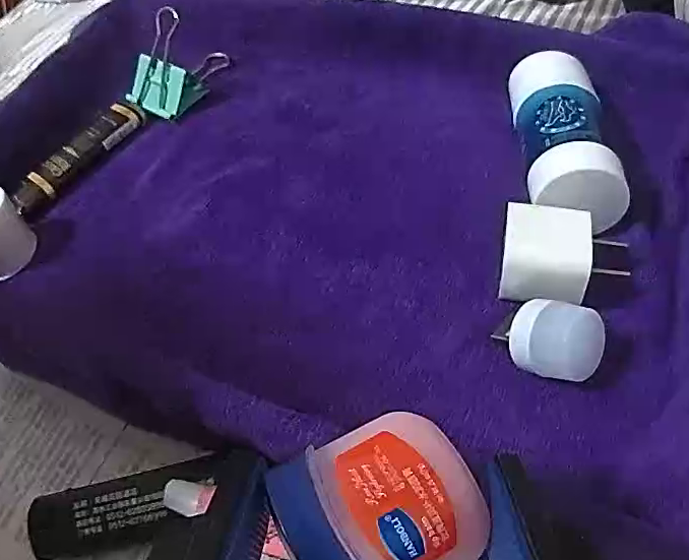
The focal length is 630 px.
**Say how far the small jelly jar seen at (397, 515) is from pixel (123, 284). [cm] Leave out the unit.**
17

**More than 6 centimeters between the camera and the small jelly jar seen at (397, 515)?**
yes

**Where along the depth axis is pixel (123, 284), counting from the camera? [cm] Leave out the unit.**
24

**How far from the camera would you say pixel (551, 186) is? [cm] Leave out the unit.**
20

**Is it more than 10 centimeters from the camera to pixel (207, 305)?**
yes

**Is pixel (350, 16) further away from the camera than pixel (191, 535)?**
yes

